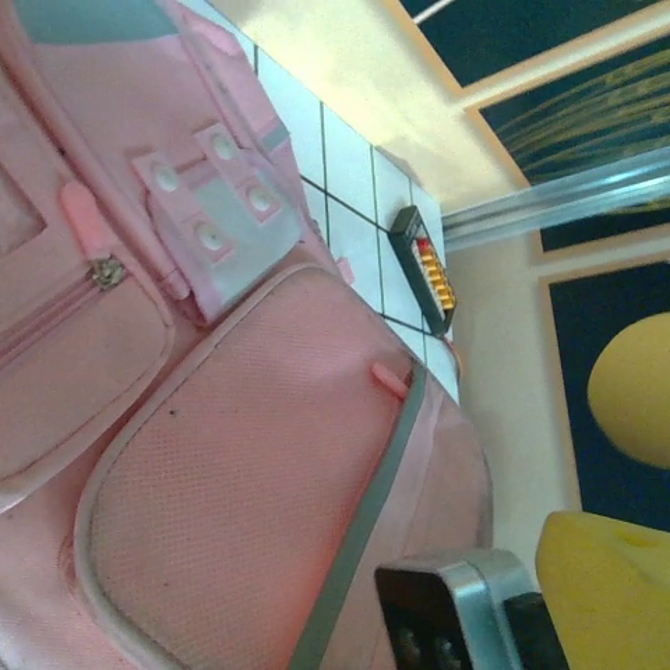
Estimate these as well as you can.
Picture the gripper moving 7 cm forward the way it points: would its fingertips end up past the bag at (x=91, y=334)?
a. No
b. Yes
a
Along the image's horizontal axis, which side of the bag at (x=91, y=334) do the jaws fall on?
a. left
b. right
b
